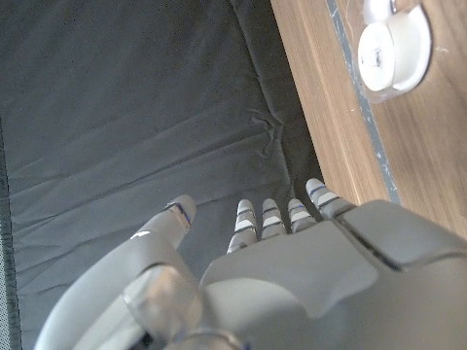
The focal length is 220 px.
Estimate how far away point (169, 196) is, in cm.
52.0
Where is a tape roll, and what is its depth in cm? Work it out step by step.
Position in the image: (392, 49)
Edge pixels: (358, 48), (429, 48)
Size in pixels = 429 - 358 = 71 px
Real size ≈ 4.9 cm
Distance from the camera = focal length · real size / size in pixels = 220 · 4.9 / 71 = 15.2 cm
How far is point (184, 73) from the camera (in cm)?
54.5
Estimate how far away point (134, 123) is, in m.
0.553
